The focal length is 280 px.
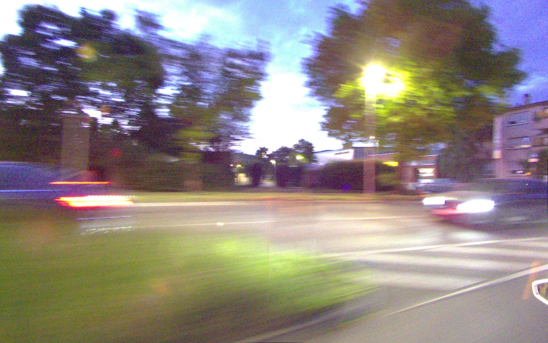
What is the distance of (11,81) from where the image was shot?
1661 cm

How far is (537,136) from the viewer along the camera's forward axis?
104 feet

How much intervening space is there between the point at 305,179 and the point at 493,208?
17936 mm

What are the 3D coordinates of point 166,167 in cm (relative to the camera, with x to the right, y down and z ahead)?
(-630, -34, 1616)

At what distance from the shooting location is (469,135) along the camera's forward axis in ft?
116

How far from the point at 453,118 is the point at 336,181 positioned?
367 inches

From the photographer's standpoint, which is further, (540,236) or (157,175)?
(157,175)

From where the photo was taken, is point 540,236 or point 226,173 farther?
point 226,173

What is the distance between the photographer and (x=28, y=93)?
17282 mm

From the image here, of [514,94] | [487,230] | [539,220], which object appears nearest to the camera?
[487,230]

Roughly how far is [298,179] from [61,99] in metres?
16.7

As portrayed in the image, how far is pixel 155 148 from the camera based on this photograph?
17261 mm

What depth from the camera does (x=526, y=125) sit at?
3446 centimetres

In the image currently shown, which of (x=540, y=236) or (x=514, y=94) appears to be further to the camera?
(x=514, y=94)

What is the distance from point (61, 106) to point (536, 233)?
21.3 metres

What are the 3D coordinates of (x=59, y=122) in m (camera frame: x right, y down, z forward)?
(-13.63, -3.07, 17.69)

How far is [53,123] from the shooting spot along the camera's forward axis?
17.2 meters

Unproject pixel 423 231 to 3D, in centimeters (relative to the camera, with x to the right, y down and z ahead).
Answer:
(372, 141, 706)

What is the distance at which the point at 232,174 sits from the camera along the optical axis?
58.7 feet

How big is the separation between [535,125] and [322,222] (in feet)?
124

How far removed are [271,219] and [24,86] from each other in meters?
17.7

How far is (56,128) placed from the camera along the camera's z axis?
20609mm

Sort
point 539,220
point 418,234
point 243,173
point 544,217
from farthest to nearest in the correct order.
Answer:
point 243,173 → point 539,220 → point 544,217 → point 418,234
